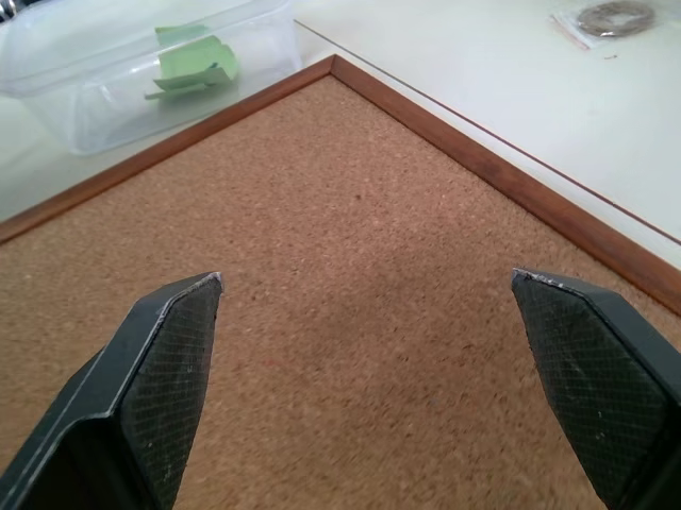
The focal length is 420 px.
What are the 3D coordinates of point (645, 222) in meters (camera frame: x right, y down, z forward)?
(0.149, -0.015, 0.199)

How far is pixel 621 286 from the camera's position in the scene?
175mm

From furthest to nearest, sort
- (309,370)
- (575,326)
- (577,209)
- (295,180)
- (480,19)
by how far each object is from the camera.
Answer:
(480,19)
(295,180)
(577,209)
(309,370)
(575,326)

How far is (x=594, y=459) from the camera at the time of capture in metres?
0.071

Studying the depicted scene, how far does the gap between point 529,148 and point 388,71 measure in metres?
0.127

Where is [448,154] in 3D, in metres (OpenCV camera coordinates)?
(0.065, -0.056, 0.239)

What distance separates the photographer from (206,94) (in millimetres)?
330

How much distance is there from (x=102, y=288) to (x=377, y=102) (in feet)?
0.658

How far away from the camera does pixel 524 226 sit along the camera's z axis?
0.201m

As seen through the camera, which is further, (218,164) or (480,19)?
(480,19)

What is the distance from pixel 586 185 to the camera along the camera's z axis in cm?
21.9

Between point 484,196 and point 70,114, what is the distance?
0.336 m

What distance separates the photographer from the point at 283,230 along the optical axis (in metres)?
0.225

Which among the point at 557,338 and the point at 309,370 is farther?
the point at 309,370

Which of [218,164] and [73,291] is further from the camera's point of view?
[218,164]

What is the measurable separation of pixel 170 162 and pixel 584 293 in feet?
0.864

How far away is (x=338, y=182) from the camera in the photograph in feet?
0.790

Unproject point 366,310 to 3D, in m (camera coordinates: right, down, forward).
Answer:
(0.014, 0.026, 0.187)

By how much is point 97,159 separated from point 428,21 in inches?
11.28

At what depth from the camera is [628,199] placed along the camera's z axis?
20.9 centimetres

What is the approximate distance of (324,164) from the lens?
9.92 inches

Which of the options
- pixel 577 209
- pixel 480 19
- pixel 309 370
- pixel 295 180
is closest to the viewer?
pixel 309 370

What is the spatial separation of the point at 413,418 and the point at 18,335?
0.648ft
